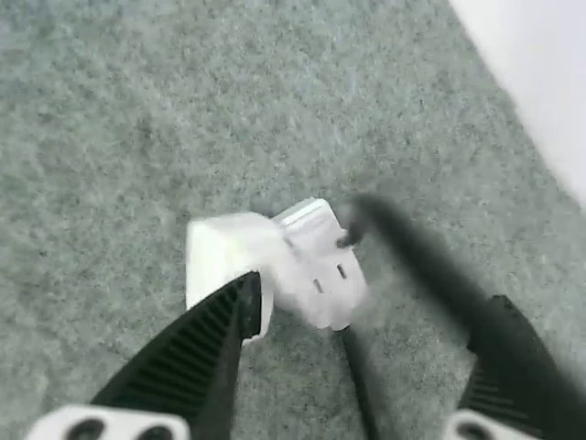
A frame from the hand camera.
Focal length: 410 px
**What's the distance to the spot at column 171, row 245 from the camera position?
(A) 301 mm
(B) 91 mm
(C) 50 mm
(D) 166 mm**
D

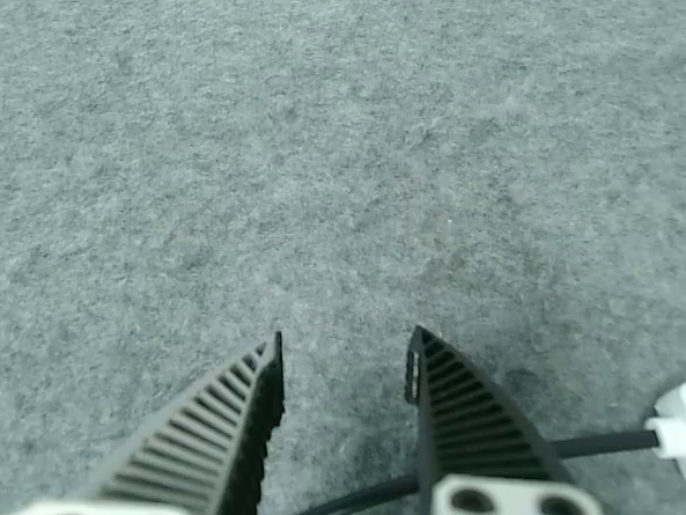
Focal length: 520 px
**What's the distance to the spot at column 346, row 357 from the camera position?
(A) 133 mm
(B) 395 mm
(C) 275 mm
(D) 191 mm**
D

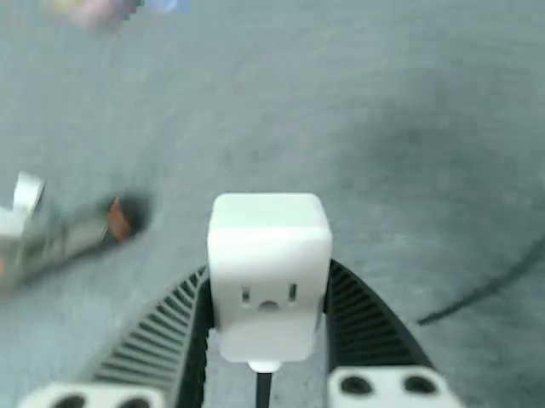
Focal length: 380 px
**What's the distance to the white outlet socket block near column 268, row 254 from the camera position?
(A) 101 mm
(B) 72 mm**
A

